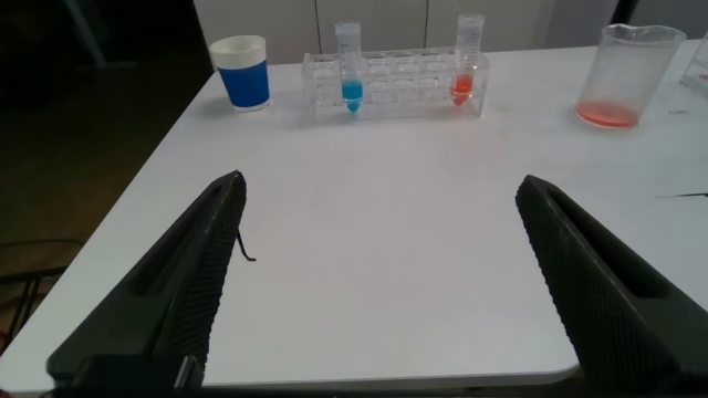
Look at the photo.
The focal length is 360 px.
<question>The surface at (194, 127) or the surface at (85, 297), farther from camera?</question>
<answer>surface at (194, 127)</answer>
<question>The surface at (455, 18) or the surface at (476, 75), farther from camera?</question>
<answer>surface at (455, 18)</answer>
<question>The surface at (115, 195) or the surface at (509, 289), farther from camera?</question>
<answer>surface at (115, 195)</answer>
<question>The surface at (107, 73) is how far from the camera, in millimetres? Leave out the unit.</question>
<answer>2820</answer>
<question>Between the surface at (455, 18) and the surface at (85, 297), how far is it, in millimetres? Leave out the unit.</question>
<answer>1291</answer>
